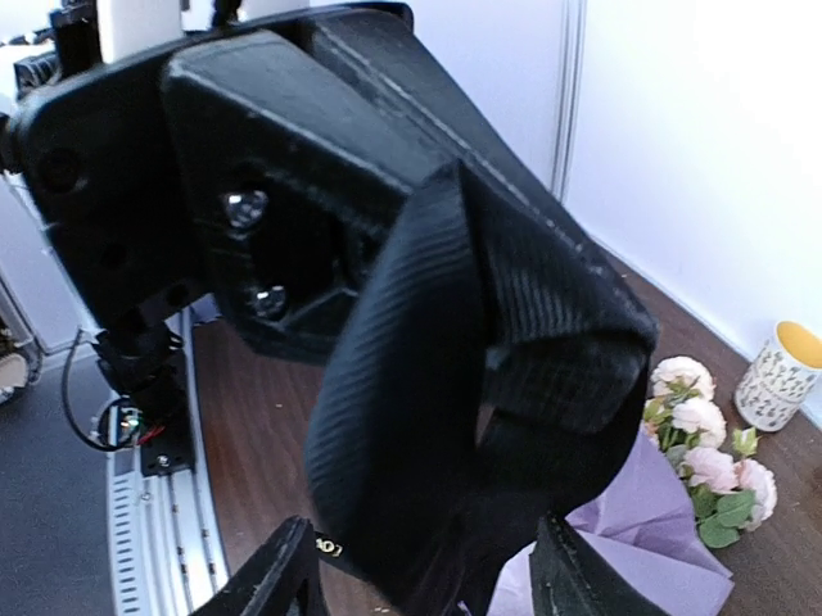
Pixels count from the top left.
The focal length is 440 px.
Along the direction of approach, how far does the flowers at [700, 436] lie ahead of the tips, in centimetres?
Close to 22.6 cm.
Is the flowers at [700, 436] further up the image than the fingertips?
Yes.
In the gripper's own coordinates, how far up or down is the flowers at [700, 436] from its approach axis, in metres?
Move the gripper 0.188 m down.
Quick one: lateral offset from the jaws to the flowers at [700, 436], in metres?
Estimate: 0.292 m right.
